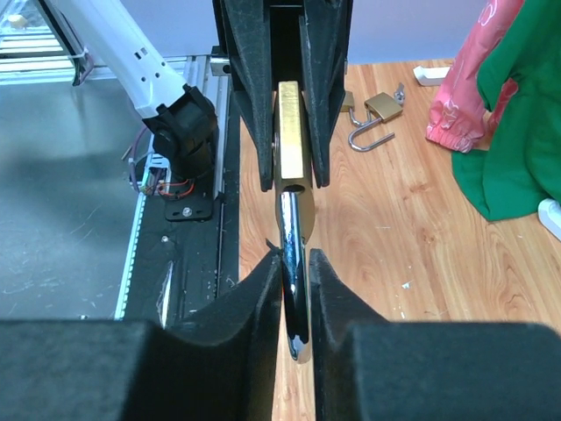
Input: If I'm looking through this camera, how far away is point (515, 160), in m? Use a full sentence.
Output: The camera is separated from point (515, 160) by 0.525 meters.
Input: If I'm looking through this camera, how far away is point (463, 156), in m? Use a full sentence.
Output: The camera is separated from point (463, 156) by 0.596 meters.
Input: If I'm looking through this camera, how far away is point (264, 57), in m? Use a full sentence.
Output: The camera is separated from point (264, 57) by 0.163 meters.
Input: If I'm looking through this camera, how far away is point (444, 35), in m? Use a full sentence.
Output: The camera is separated from point (444, 35) by 0.748 meters.
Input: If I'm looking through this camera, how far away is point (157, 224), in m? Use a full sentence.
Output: The camera is separated from point (157, 224) by 0.576 meters.
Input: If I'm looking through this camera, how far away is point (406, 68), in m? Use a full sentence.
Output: The camera is separated from point (406, 68) by 0.741 meters.
